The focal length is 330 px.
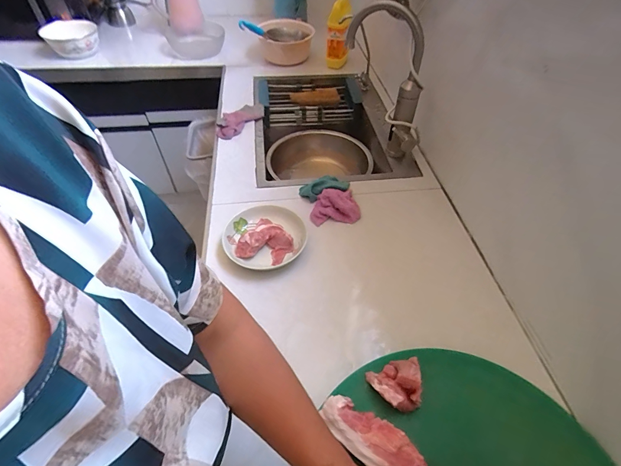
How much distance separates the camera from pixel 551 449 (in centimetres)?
44.6

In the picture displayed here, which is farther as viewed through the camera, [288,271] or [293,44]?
[293,44]

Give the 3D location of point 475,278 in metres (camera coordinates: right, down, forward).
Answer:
(0.340, 0.093, 0.679)

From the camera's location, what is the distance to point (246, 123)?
1049 millimetres

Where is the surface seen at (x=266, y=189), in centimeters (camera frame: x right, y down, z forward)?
(-11.3, -11.3, 86.6)

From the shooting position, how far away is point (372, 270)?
2.333ft

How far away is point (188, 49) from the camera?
1.461 meters

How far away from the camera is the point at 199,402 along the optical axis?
0.256 meters

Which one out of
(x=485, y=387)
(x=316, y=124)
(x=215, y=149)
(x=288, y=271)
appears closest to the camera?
(x=485, y=387)

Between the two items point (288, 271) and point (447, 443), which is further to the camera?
point (288, 271)

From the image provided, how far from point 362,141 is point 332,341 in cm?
75.0

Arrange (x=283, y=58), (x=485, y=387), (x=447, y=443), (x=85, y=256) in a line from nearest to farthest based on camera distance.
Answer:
(x=85, y=256), (x=447, y=443), (x=485, y=387), (x=283, y=58)

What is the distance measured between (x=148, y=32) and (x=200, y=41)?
34.1 cm

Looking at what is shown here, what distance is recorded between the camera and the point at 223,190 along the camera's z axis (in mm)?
859

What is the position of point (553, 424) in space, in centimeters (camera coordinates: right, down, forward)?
(34.7, 27.3, 47.1)

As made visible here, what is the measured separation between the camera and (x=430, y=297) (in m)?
0.654

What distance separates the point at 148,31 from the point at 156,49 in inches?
4.01

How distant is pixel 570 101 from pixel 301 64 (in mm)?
949

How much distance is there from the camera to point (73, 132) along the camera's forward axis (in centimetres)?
20.5

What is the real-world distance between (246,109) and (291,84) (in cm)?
31.6

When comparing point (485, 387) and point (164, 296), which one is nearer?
point (164, 296)

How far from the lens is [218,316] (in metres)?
0.325

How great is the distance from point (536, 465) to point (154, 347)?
508 millimetres
